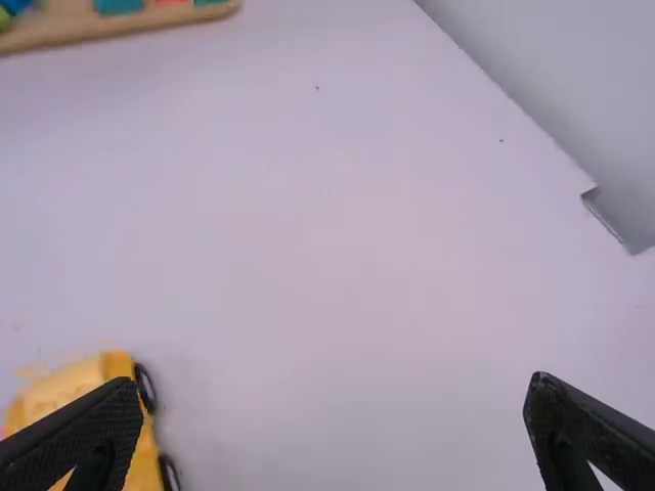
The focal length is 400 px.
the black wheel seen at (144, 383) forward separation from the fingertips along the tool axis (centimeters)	8.4
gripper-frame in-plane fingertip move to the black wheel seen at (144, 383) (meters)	0.096 to the left / 0.078 down
